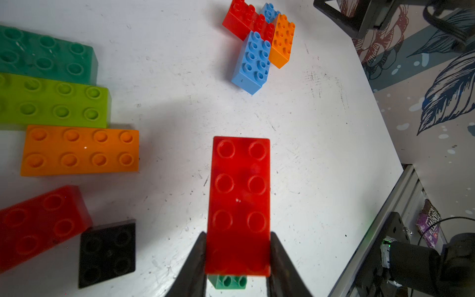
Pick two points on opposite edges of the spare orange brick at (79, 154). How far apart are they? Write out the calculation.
Actual size ≈ 3.1 cm
Opposite edges: (79, 174), (81, 127)
Apparent size = √((81 − 79)² + (174 − 127)²) = 47 px
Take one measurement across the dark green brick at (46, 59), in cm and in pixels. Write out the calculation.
Actual size ≈ 3.1 cm
Opposite edges: (44, 78), (50, 36)
Apparent size = √((50 − 44)² + (78 − 36)²) = 42 px
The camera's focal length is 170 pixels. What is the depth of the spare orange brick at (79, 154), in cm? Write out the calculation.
Distance from the camera = focal length × actual size / apparent size = 170 × 3.1 / 47 = 11.2 cm
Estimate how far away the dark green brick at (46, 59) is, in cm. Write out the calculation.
Distance from the camera = focal length × actual size / apparent size = 170 × 3.1 / 42 = 12.5 cm
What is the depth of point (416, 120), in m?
0.438
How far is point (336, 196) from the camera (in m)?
0.281
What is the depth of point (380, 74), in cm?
46.6
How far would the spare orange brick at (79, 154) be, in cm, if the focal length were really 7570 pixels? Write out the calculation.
Distance from the camera = focal length × actual size / apparent size = 7570 × 3.1 / 47 = 499.3 cm
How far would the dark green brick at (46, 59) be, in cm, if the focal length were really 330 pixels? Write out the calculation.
Distance from the camera = focal length × actual size / apparent size = 330 × 3.1 / 42 = 24.4 cm
